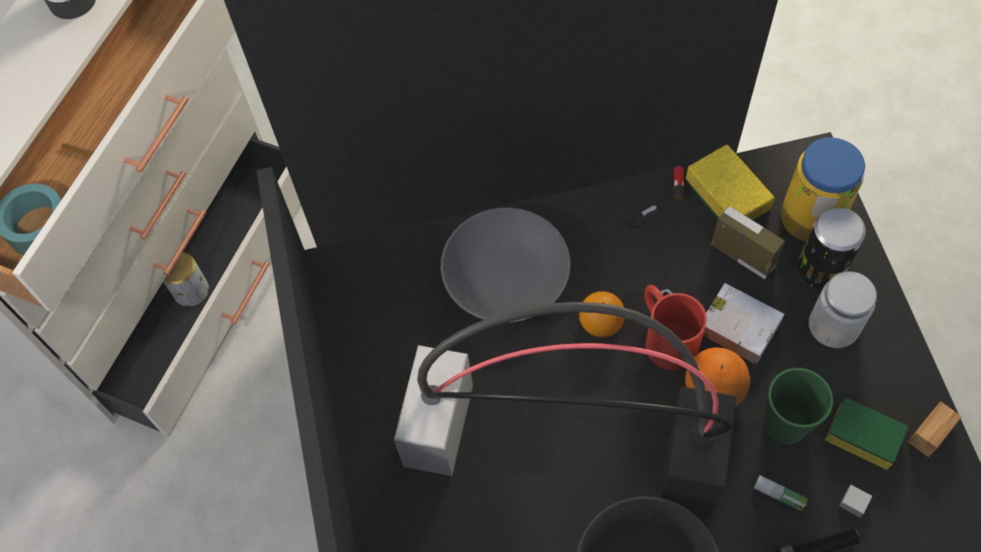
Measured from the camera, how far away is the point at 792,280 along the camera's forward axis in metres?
1.576

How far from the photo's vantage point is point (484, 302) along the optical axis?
1.574 m

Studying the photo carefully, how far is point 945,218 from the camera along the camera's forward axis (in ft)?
7.713

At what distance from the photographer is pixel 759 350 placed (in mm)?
1498

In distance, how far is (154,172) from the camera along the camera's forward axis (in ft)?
6.651

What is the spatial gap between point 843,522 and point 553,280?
1.620 feet

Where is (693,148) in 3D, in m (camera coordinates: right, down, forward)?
(0.386, -0.243, 2.144)

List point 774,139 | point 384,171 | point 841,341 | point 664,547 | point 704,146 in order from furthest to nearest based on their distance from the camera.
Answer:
1. point 774,139
2. point 704,146
3. point 384,171
4. point 841,341
5. point 664,547

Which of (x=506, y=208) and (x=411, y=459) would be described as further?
(x=506, y=208)

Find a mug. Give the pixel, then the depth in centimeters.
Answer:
[677, 320], 153.8 centimeters

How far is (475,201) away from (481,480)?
78.0 centimetres

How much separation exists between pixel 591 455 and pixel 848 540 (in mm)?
333

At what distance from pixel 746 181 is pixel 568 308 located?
0.454 metres

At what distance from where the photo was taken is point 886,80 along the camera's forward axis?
2517 millimetres

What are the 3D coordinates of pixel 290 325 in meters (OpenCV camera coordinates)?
(-0.240, 0.059, 1.351)

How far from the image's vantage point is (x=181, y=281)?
222.3 centimetres

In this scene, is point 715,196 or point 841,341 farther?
point 715,196

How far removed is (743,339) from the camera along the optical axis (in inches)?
59.33
